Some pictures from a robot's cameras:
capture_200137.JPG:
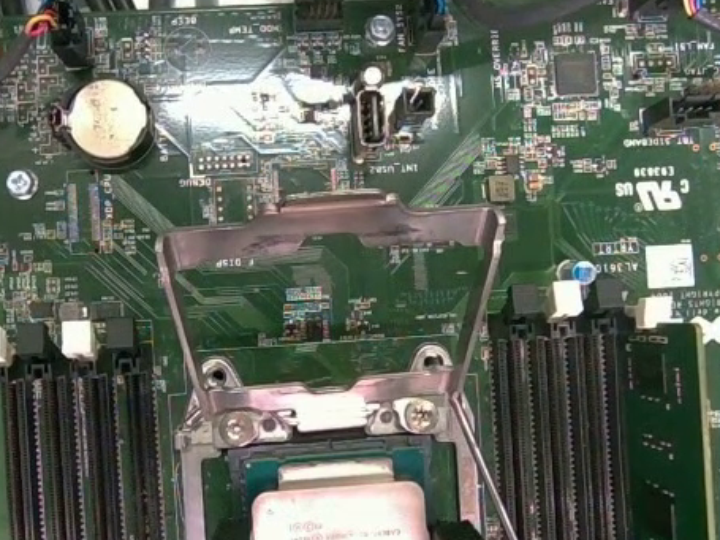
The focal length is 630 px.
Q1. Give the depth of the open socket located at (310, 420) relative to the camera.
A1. Roughly 15.5 cm.

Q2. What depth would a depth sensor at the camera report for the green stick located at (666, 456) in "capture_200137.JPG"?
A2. Roughly 14.9 cm.

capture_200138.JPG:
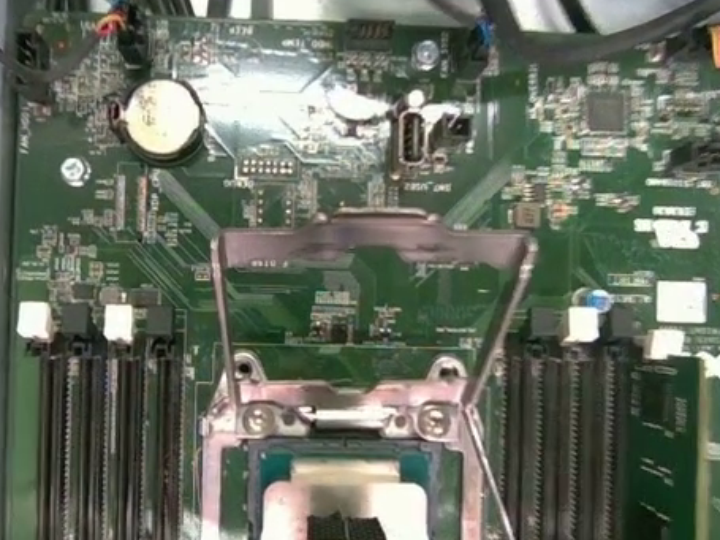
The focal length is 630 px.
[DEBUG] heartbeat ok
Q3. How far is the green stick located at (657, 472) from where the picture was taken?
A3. It's about 16.0 cm away.

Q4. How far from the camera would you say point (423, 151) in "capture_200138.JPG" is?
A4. Maybe 16.4 cm.

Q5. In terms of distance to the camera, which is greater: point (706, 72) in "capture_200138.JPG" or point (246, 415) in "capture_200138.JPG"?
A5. I'd go with point (706, 72) in "capture_200138.JPG".

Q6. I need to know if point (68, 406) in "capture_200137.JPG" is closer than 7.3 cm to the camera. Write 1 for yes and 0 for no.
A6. 0

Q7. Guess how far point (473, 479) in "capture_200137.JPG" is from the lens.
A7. About 16.4 cm.

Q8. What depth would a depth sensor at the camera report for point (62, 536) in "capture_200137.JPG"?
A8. Its depth is about 14.9 cm.

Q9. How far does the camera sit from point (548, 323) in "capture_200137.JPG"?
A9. 16.1 cm, roughly.

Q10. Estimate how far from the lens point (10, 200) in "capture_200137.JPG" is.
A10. The camera is 15.5 cm from point (10, 200) in "capture_200137.JPG".

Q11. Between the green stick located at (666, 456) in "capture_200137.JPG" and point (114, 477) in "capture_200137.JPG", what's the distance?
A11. About 13.4 cm, straight-line.

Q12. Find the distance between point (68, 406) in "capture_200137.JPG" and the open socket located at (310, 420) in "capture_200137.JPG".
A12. About 6.1 cm apart.

